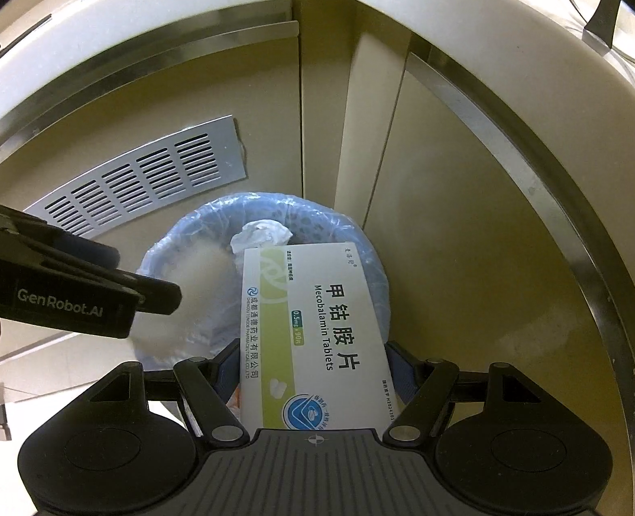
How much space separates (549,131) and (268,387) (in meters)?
0.134

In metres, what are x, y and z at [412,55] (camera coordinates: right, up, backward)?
(0.056, 0.119, -0.142)

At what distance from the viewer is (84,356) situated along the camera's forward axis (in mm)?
486

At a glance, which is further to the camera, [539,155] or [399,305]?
[399,305]

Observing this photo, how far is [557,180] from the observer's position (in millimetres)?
85

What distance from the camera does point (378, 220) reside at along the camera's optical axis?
0.910ft

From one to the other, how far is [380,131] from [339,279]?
13.2 cm

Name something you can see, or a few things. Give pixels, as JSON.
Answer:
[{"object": "bin", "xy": [373, 269]}]

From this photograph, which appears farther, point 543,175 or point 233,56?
point 233,56

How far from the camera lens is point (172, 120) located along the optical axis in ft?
0.672

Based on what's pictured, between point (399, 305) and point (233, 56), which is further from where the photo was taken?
point (399, 305)

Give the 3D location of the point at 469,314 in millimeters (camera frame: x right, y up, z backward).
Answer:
(96, -35, -173)

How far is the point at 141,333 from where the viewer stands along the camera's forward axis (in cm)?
24.4

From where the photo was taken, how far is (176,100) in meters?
0.191

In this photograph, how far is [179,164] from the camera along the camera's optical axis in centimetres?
24.5

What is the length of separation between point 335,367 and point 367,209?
0.669ft

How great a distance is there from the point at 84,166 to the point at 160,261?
12.6cm

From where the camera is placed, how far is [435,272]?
0.668 feet
